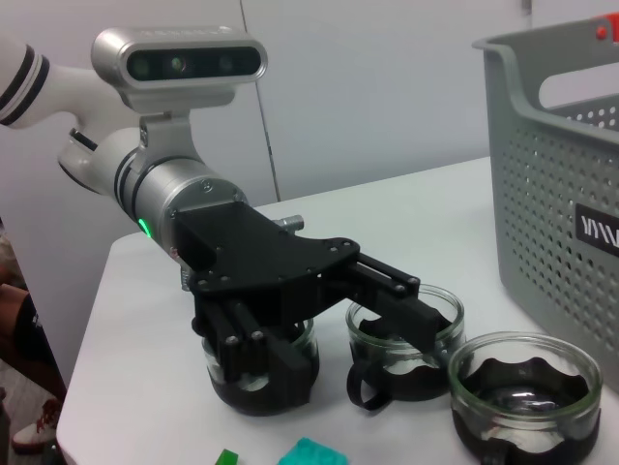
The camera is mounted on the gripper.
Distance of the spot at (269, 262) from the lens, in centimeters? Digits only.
30
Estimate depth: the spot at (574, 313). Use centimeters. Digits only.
36
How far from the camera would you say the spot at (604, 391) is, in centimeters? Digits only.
35
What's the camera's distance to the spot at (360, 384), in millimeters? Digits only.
355
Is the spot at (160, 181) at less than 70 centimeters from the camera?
Yep
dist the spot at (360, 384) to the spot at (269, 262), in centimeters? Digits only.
11
